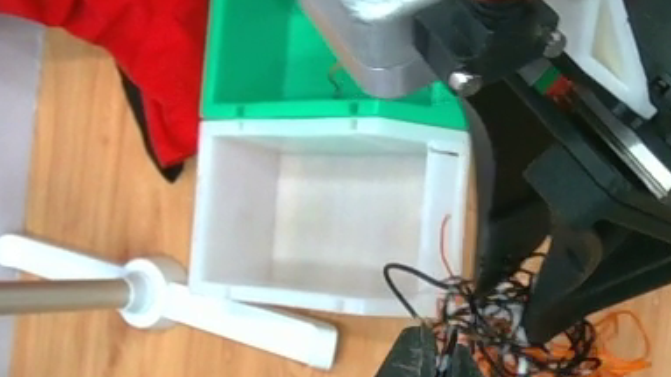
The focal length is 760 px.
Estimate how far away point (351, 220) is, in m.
0.554
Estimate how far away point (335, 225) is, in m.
0.560
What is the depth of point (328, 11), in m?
0.150
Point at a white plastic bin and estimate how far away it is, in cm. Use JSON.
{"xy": [331, 195], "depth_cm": 56.2}
